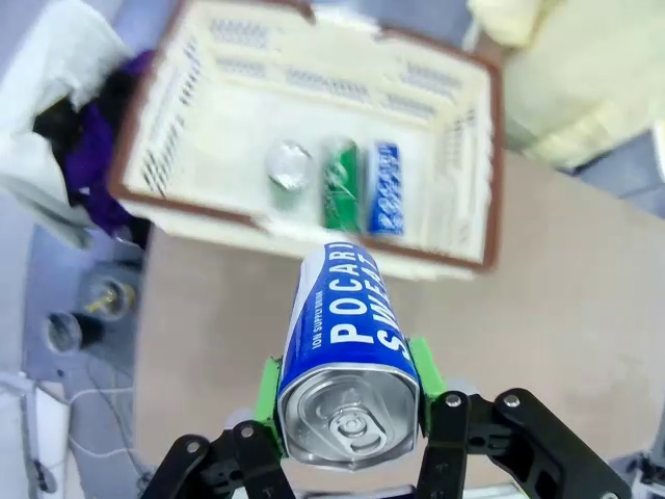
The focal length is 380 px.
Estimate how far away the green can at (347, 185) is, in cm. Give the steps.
Actual size ≈ 5.0 cm
Opposite edges: (324, 185), (360, 185)
Size in the image = 360 - 324 = 36 px
Depth = focal length · actual size / size in the image = 380 · 5.0 / 36 = 52.8 cm
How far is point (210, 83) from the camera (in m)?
0.49
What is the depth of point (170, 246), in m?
0.48
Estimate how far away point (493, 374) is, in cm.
59.3
